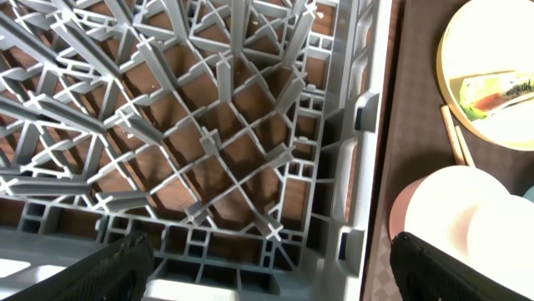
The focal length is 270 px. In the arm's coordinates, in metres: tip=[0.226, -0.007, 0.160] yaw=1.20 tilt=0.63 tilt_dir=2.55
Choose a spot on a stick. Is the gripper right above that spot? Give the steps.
Stick: at (445, 113)
Spot straight below the gripper: (240, 214)
Offset right in the picture ≈ 0.226 m
Offset up in the picture ≈ 0.109 m
Picture right, in the arm's axes = (cos(yaw), sin(yaw)) = (cos(1.20), sin(1.20)) = (0.362, 0.932)
Picture up, in the arm's axes = (-sin(yaw), cos(yaw)) = (-0.932, 0.362)
Move = offset right × picture right + offset up × picture up = 0.226 × (0.362, 0.932) + 0.109 × (-0.932, 0.362) = (-0.020, 0.250) m
Target = tip + move = (0.226, -0.007) + (-0.020, 0.250) = (0.206, 0.243) m
Distance to move = √((-0.020)² + 0.250²) = 0.251 m
Lined up (within 0.02 m)? 0.251 ≥ 0.02, so no
